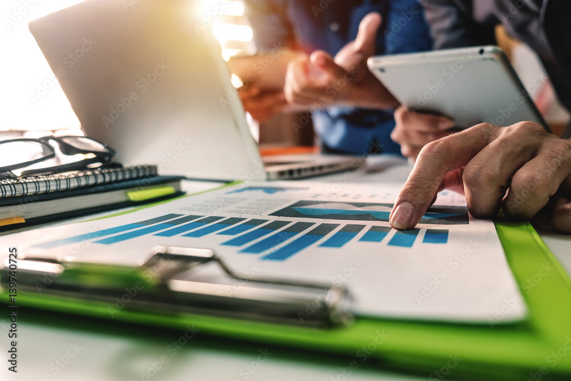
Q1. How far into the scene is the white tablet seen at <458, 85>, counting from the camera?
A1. Roughly 478 mm from the viewpoint.

